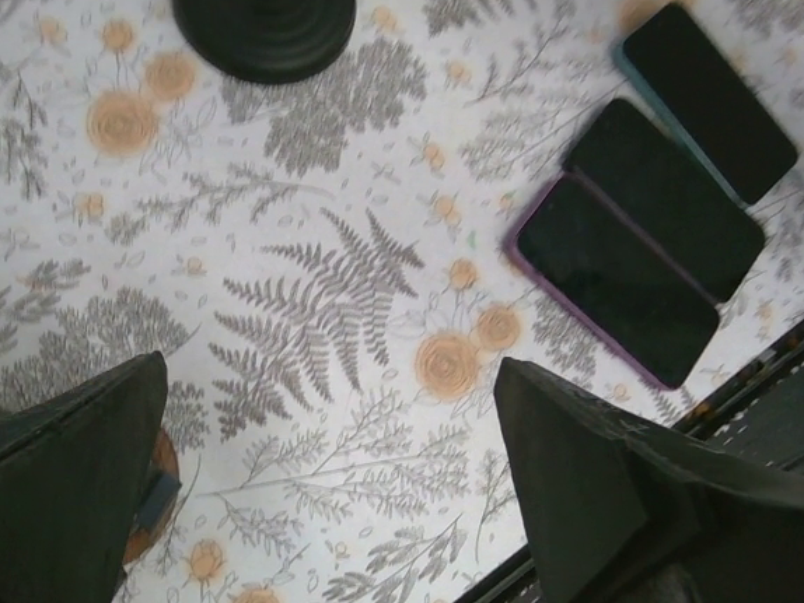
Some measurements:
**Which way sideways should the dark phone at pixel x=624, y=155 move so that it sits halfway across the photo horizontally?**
left

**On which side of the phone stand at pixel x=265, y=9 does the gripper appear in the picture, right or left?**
right

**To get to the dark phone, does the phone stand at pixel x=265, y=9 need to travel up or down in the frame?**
down

